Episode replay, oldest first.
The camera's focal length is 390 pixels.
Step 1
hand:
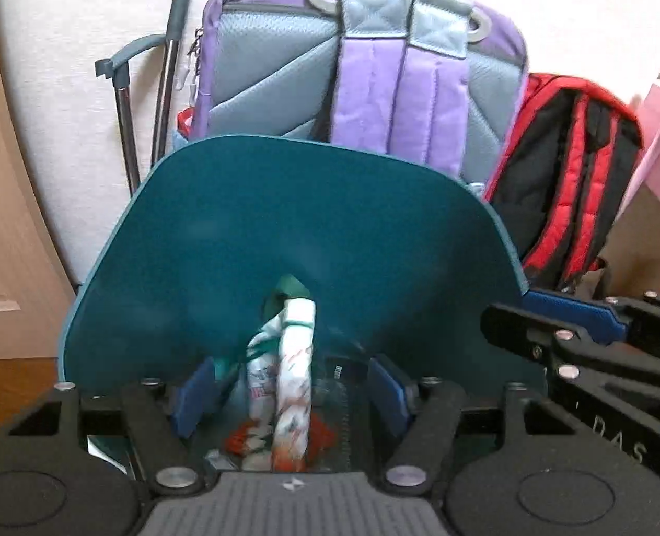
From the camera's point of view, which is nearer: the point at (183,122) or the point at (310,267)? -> Going with the point at (310,267).
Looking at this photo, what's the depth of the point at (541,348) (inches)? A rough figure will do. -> That's 5 in.
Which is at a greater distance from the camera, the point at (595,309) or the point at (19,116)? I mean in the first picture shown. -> The point at (19,116) is more distant.
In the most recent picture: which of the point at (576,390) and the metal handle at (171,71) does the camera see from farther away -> The more distant is the metal handle at (171,71).
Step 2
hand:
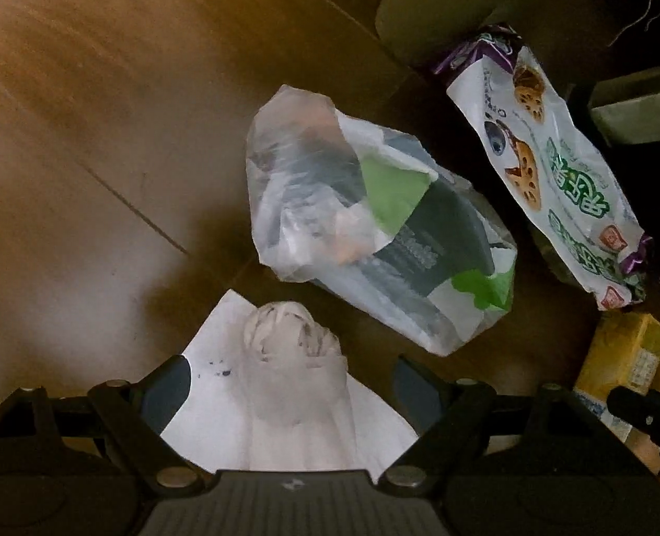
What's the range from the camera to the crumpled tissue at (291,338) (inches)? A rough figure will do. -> 6 in.
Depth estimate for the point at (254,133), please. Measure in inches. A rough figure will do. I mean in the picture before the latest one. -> 13 in from the camera.
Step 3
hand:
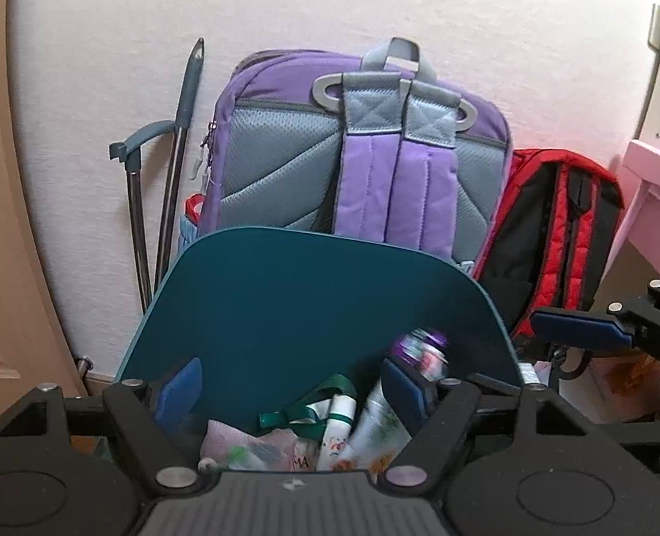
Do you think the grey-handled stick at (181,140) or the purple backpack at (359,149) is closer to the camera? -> the purple backpack
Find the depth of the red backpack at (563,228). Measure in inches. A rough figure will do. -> That's 20 in.
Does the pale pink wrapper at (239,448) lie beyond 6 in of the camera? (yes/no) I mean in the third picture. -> yes
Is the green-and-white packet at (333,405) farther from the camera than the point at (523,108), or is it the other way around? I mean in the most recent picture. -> The point at (523,108), by depth.
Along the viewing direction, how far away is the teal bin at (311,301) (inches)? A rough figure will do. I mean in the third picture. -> The camera is 13 in from the teal bin at (311,301).
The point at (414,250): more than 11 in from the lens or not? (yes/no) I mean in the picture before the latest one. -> no
